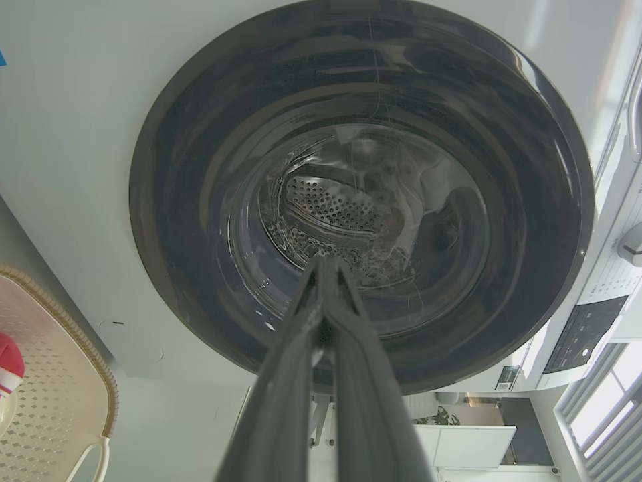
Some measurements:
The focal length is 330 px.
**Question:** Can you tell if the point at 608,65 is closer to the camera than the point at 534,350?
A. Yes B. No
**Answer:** A. Yes

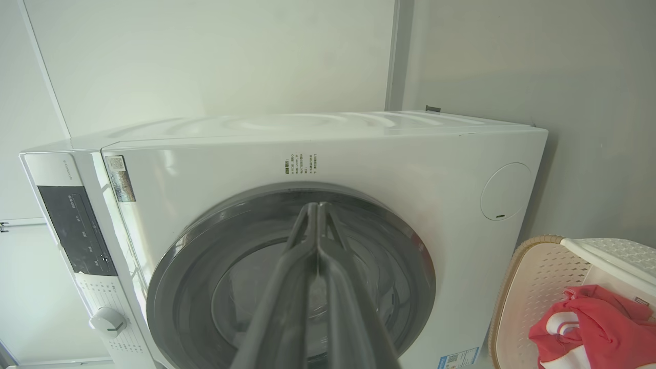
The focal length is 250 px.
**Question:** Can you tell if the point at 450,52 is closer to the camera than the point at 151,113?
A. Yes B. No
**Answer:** A. Yes

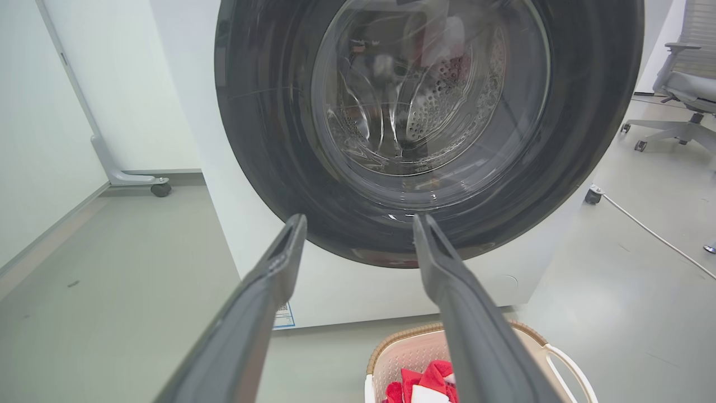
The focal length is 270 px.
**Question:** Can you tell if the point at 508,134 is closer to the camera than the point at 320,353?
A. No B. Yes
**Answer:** B. Yes

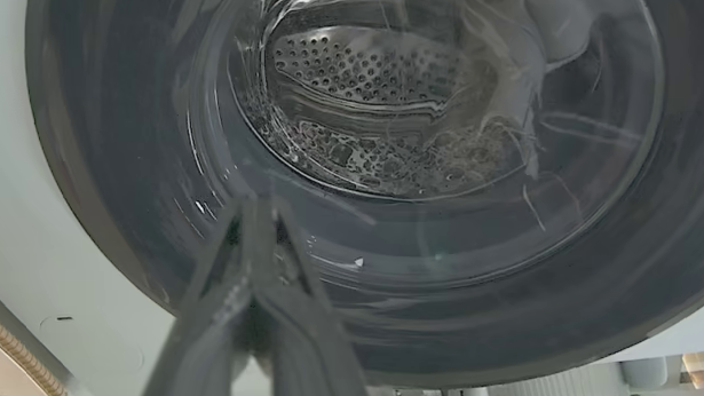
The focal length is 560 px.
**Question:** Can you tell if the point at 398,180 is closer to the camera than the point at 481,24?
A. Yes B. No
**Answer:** B. No

